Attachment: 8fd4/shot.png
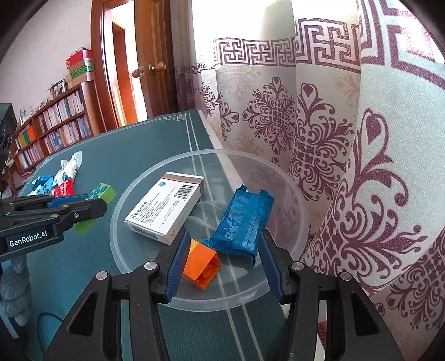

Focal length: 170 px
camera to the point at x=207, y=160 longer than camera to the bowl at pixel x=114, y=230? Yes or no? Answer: Yes.
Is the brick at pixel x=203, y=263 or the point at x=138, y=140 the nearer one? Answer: The brick at pixel x=203, y=263.
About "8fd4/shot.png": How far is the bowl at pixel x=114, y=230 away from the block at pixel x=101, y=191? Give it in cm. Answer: 4.5 cm.
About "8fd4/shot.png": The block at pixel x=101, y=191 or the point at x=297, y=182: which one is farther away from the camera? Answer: The point at x=297, y=182.
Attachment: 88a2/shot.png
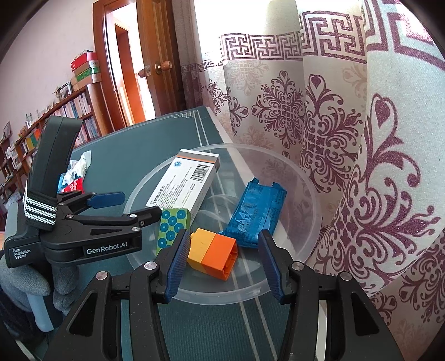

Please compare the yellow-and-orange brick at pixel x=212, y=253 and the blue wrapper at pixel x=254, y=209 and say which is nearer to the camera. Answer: The yellow-and-orange brick.
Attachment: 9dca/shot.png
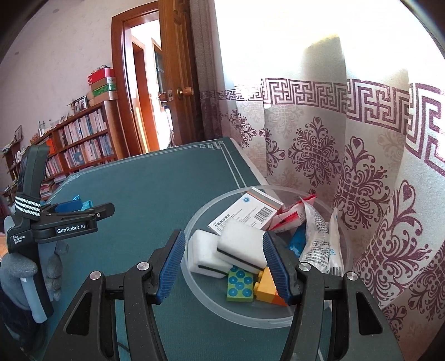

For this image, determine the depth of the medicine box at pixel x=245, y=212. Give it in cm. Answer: 24.9 cm.
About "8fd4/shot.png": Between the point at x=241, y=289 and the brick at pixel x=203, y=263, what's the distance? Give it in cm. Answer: 4.9 cm.
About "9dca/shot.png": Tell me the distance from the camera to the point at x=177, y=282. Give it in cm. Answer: 19.5 cm.
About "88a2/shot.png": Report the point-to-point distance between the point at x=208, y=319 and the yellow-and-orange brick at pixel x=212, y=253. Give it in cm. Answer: 6.4 cm.
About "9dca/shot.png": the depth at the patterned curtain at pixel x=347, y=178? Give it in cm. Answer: 18.1 cm.
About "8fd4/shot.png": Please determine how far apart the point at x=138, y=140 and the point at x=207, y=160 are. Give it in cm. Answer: 27.0 cm.
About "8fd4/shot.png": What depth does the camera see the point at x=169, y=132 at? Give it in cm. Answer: 43.5 cm.
